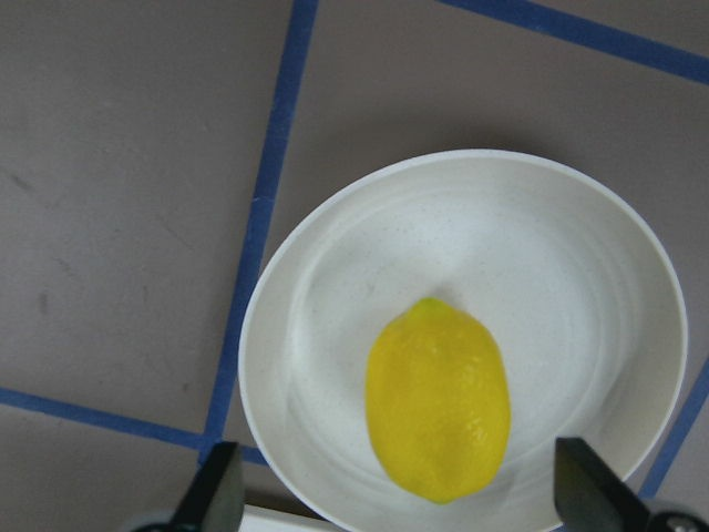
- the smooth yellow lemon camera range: 7.6 inches
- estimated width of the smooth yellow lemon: 2.3 inches
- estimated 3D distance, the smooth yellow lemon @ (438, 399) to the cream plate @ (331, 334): 2.9 inches
